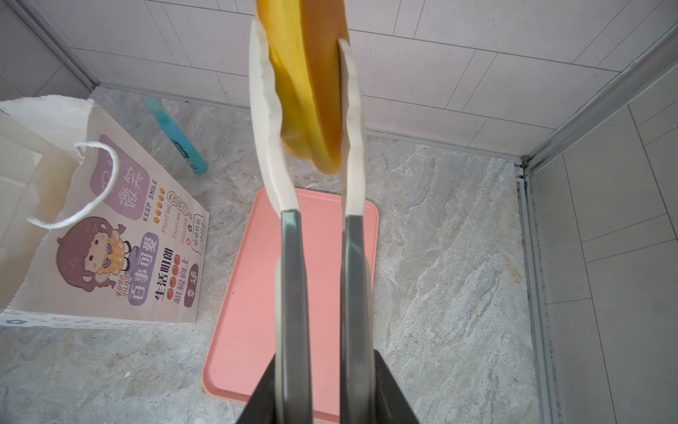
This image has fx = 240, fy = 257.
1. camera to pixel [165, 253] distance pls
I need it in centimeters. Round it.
That's 36cm.
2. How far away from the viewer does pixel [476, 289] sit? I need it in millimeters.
I'd estimate 460mm.
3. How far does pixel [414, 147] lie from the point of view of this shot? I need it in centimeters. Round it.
It's about 58cm away.
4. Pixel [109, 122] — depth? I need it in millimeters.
The depth is 279mm.
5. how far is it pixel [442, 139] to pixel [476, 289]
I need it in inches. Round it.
About 14in, straight-line.
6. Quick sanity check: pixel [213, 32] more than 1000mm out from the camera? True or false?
false
